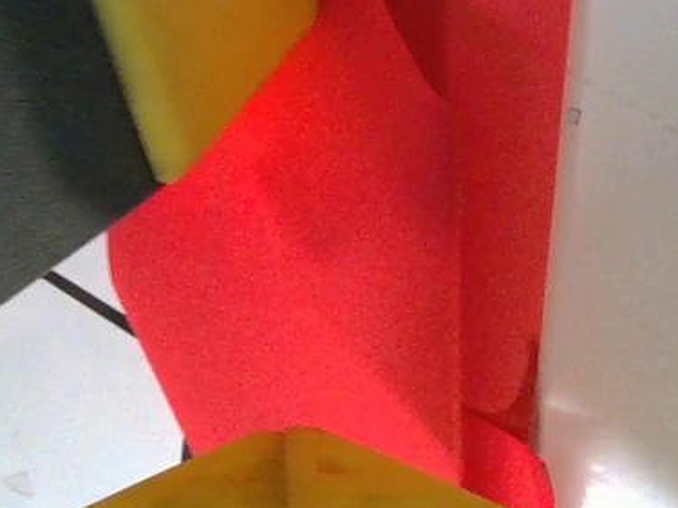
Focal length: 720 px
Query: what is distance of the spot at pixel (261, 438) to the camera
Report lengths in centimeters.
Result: ~8.7 cm.
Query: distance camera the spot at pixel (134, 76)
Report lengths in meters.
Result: ~0.083 m.
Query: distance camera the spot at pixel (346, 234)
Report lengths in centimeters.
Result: ~11.9 cm.
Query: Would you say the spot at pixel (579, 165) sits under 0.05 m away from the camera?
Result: No.
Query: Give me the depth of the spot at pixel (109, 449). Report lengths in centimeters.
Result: ~17.3 cm.
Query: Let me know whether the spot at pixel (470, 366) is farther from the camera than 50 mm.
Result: Yes.
